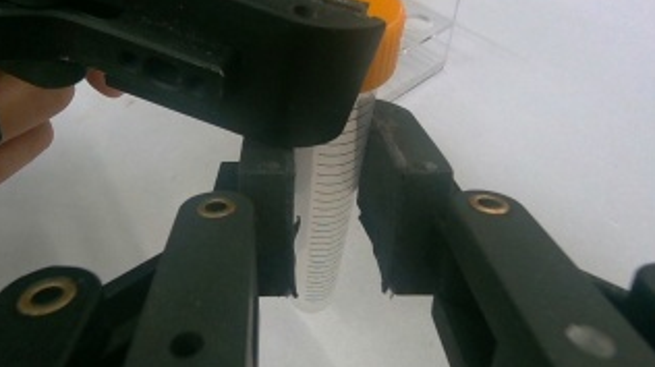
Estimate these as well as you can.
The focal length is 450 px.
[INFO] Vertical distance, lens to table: 17.8 centimetres
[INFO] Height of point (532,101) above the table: 0.0 centimetres
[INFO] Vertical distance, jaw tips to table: 9.0 centimetres
